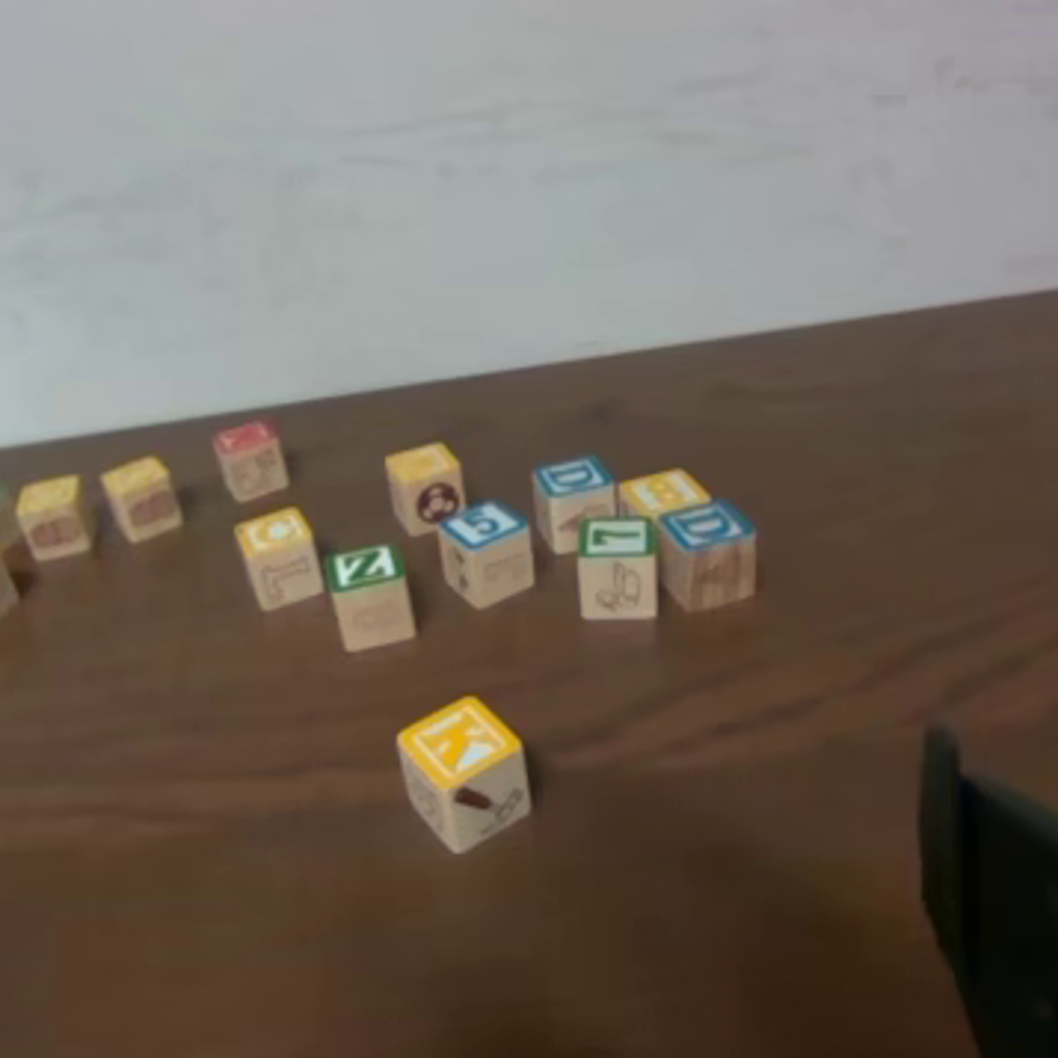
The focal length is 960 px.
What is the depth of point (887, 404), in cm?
51.0
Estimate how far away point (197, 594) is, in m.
0.450
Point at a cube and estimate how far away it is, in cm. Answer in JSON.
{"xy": [481, 534], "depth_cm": 40.1}
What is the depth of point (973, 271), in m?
0.595
